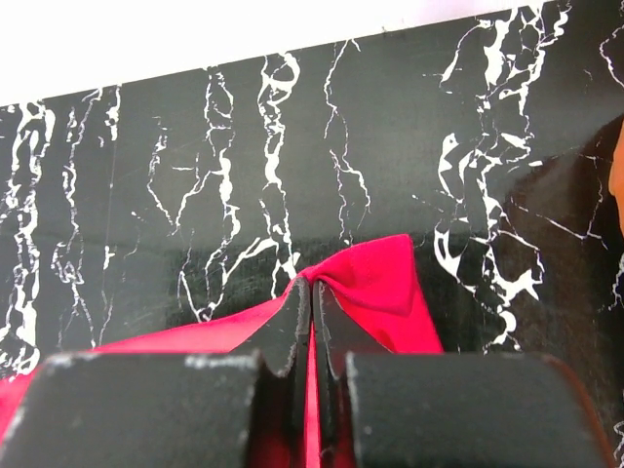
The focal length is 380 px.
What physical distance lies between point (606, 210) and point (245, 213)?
0.641 ft

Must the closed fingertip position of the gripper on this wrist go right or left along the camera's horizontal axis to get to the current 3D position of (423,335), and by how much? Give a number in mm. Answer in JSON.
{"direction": "right", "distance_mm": 58}

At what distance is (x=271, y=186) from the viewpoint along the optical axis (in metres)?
0.238

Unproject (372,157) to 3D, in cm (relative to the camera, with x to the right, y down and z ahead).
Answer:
(3.3, -4.7, 22.3)

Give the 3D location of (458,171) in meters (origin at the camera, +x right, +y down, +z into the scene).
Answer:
(0.078, -0.037, 0.208)

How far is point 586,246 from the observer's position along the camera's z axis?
0.186m

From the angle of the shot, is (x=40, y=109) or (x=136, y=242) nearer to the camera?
(x=136, y=242)

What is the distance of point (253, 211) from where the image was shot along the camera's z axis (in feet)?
0.786

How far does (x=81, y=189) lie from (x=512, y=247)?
292 mm

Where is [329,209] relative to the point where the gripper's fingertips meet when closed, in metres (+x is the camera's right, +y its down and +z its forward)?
(0.009, -0.037, 0.077)

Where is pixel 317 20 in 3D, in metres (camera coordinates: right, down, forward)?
(0.001, -0.131, 0.228)

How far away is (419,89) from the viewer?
22.0 cm

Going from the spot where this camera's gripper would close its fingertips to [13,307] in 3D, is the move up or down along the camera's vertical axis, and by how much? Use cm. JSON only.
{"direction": "down", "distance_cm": 3.3}

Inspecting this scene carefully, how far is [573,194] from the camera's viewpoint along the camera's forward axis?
190 millimetres

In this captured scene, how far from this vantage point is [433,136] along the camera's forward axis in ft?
0.703

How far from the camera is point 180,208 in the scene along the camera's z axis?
10.04 inches

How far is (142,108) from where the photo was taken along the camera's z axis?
0.276 meters

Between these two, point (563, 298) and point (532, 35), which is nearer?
point (563, 298)

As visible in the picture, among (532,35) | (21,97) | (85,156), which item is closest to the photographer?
(532,35)

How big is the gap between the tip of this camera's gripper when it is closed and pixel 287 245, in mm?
84

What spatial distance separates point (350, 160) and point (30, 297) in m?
0.257

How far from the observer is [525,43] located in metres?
0.207

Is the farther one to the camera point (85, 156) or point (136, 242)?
point (85, 156)

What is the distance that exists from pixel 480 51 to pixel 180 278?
0.226 m

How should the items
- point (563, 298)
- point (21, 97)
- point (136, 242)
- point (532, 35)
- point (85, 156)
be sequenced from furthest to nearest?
point (21, 97), point (85, 156), point (136, 242), point (532, 35), point (563, 298)

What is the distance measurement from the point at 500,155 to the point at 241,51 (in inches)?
6.95

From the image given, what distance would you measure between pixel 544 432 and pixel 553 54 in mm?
234
